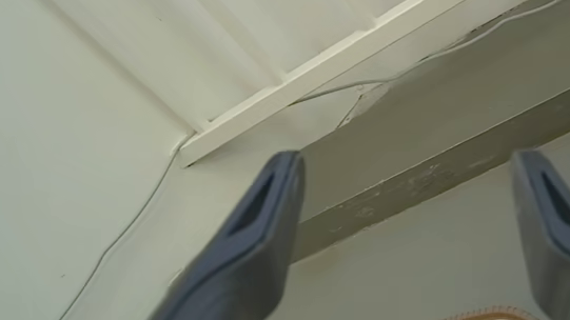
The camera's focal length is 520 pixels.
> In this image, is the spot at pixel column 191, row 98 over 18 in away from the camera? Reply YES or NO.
YES
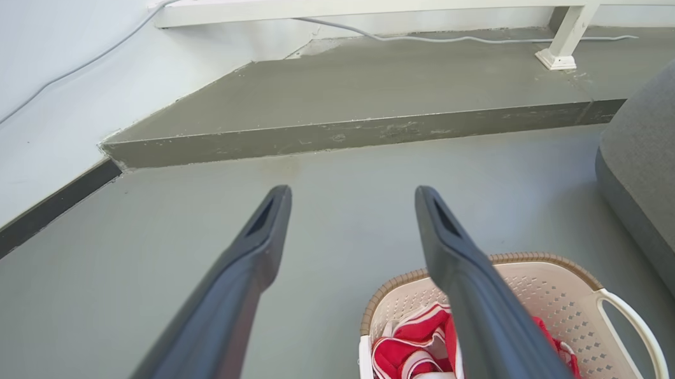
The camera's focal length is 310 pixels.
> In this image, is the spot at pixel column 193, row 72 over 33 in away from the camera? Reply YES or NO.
NO
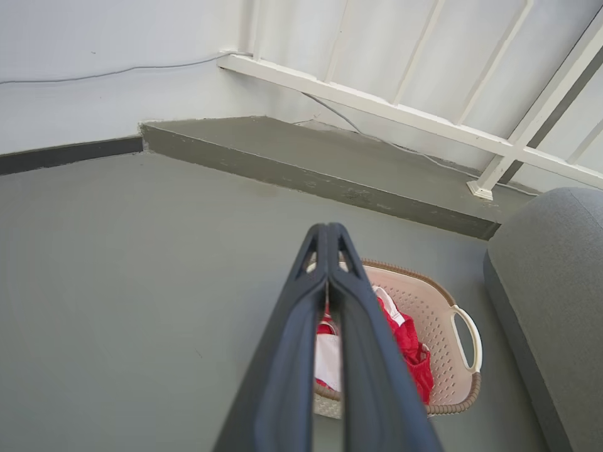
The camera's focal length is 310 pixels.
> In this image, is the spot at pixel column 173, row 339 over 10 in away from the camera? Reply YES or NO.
YES
